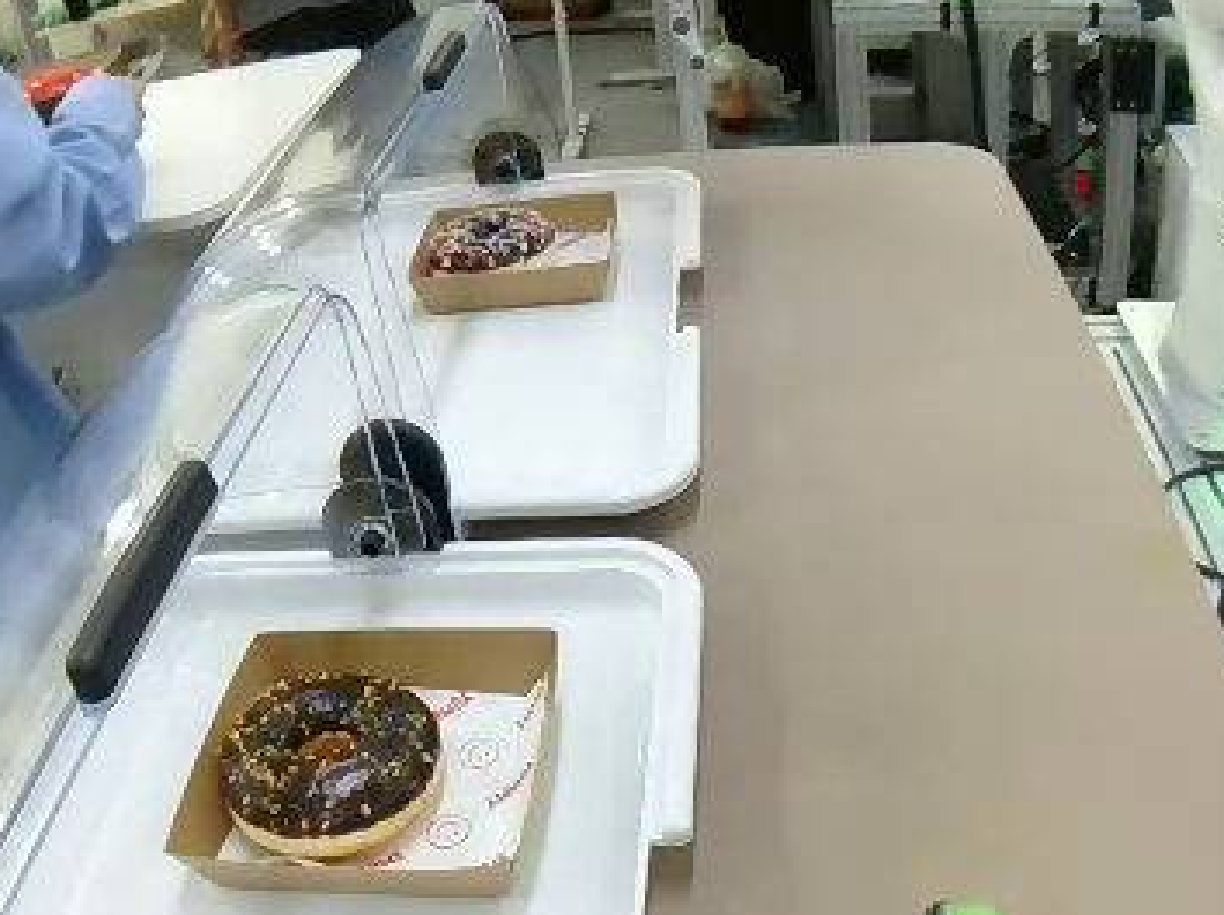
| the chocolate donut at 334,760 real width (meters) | 0.091 |
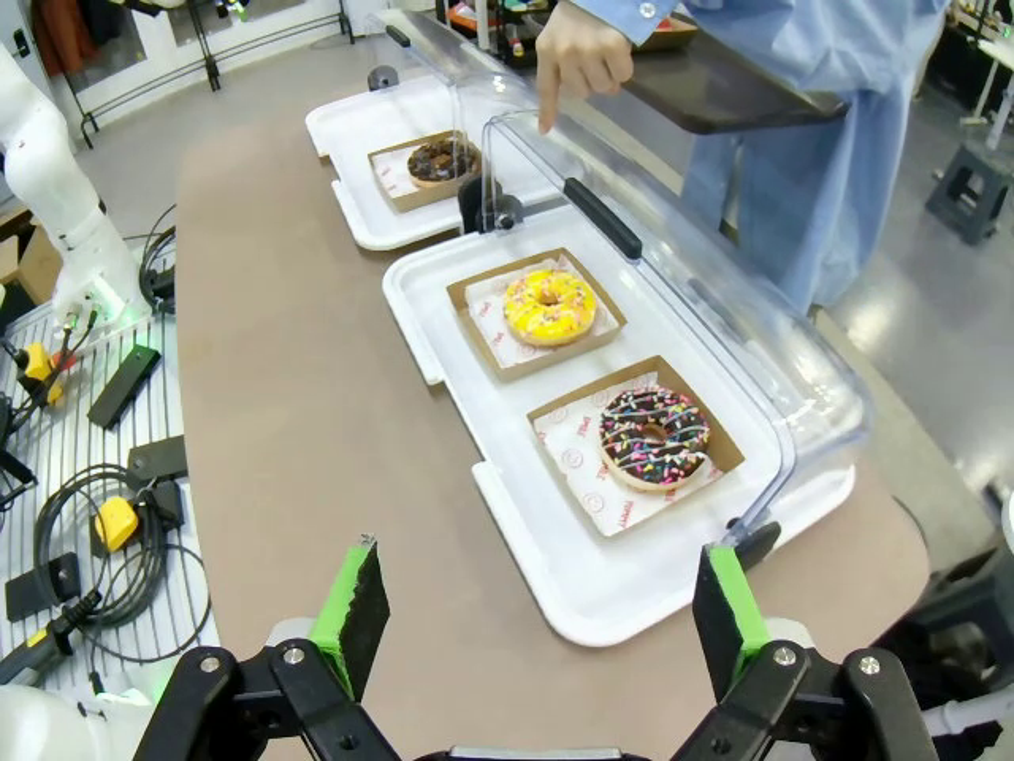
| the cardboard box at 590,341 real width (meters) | 0.145 |
